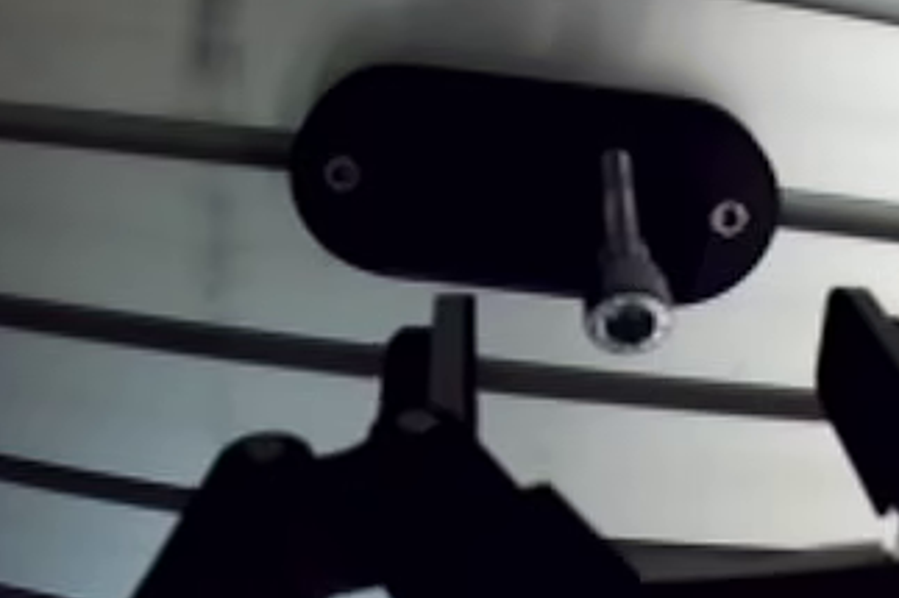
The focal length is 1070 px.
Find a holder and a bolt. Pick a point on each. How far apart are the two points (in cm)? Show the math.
Holder: pixel (532, 218), depth ≈ 21.8 cm
Bolt: pixel (622, 246), depth ≈ 19.3 cm
Offset in the image plane ≈ 1.6 cm
Depth offset = 21.8 - 19.3 = 2.5 cm
Distance = √(offset in the image plane² + depth offset²) = √(1.6² + 2.5²) = 3.0 cm
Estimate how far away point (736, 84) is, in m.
0.223
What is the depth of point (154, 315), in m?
0.254
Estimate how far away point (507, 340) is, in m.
0.248
